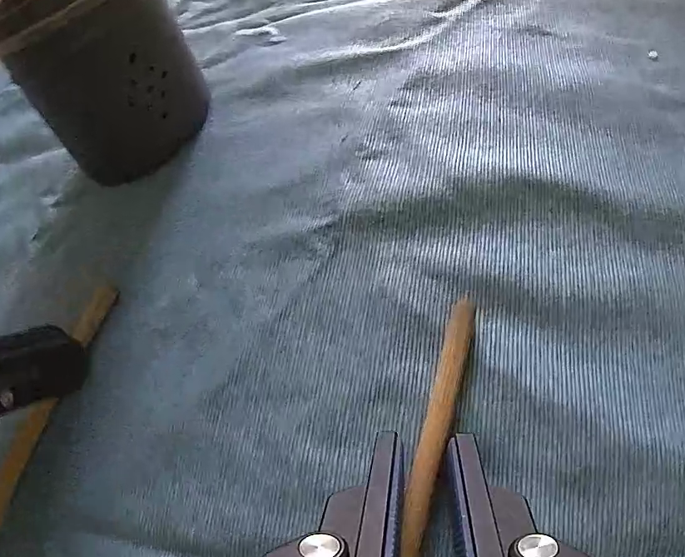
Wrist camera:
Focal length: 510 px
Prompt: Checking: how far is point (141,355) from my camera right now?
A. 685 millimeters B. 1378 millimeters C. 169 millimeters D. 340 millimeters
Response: C

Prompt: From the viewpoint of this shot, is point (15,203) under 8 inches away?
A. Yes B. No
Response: B

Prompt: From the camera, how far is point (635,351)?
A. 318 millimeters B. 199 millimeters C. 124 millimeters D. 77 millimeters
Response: C

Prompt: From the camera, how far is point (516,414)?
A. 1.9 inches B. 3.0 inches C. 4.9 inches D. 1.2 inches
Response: C

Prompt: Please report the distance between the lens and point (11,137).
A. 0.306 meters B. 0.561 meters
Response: A

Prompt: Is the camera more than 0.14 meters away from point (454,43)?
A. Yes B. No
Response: A

